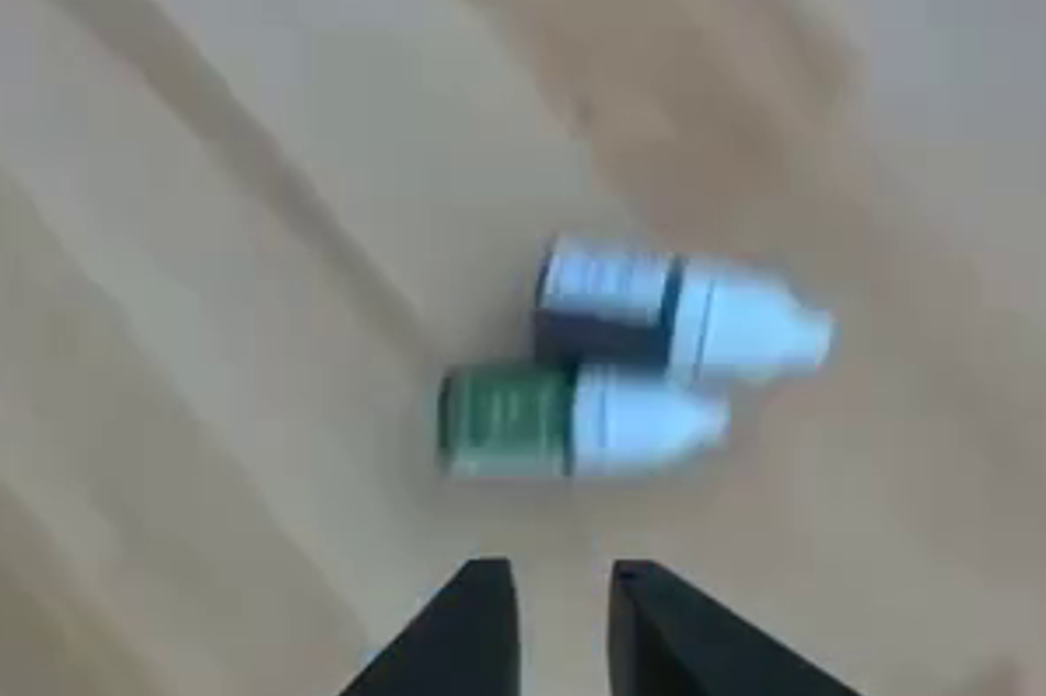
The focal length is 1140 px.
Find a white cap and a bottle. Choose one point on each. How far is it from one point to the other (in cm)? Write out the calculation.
White cap: pixel (645, 421), depth ~ 18.9 cm
Bottle: pixel (683, 316), depth ~ 18.4 cm
Gap across the image ~ 1.8 cm
Depth gap = 18.9 - 18.4 = 0.5 cm
Distance = sqrt(gap across the image**2 + depth gap**2) = sqrt(1.8**2 + 0.5**2) = 1.9 cm
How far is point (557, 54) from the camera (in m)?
0.20
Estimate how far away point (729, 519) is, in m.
0.20
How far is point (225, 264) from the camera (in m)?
0.22
